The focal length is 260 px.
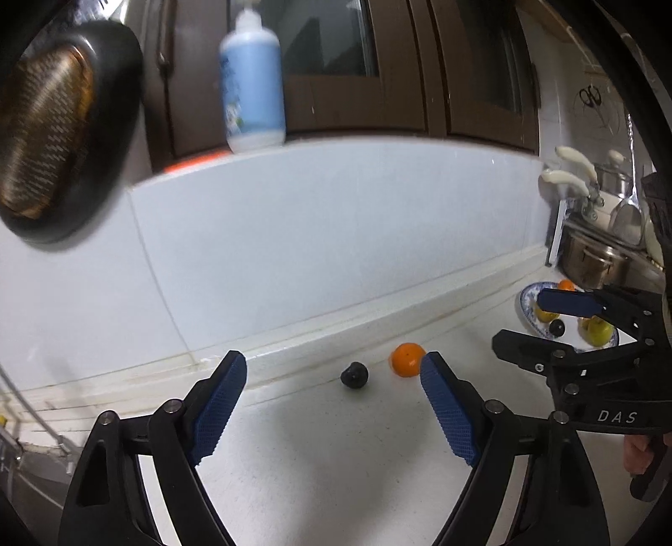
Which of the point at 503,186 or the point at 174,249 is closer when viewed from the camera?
the point at 174,249

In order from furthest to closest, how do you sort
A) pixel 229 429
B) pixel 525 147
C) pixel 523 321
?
pixel 525 147
pixel 523 321
pixel 229 429

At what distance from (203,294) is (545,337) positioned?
422mm

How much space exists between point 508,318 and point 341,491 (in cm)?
33.2

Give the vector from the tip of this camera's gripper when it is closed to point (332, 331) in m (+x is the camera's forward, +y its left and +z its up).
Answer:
(0.159, 0.001, -0.019)

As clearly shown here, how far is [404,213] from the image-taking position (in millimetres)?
271

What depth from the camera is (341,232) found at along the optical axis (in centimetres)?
25.4

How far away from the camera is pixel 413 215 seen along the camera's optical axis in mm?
277

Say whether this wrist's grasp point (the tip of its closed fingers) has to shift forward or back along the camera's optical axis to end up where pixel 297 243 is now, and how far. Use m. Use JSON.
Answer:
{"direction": "forward", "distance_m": 0.112}

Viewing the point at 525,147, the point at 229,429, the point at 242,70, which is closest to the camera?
the point at 242,70

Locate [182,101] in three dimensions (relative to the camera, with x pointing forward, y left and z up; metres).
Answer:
(0.188, 0.160, 0.193)

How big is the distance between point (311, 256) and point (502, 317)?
30.0 cm

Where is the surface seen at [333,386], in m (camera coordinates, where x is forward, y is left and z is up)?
(0.269, -0.001, -0.113)

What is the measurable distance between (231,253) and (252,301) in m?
0.055

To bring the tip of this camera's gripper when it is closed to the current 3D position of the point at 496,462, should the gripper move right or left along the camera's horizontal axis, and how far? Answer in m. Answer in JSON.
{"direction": "right", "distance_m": 0.043}

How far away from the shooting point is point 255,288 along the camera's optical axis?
24.6cm

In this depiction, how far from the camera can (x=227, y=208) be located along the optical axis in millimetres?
204

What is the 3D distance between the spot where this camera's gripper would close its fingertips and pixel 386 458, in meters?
0.140

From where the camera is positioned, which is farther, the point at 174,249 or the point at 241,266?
the point at 241,266

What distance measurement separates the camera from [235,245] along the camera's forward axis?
22.0 centimetres

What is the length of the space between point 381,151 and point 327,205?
0.256ft

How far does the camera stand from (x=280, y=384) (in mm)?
276

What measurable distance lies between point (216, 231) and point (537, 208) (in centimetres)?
54.9

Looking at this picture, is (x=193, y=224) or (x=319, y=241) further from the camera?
(x=319, y=241)

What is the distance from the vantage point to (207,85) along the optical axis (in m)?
0.189

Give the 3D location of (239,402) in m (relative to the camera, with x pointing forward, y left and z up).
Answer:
(0.254, 0.104, -0.133)

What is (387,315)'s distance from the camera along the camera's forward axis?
0.308 metres
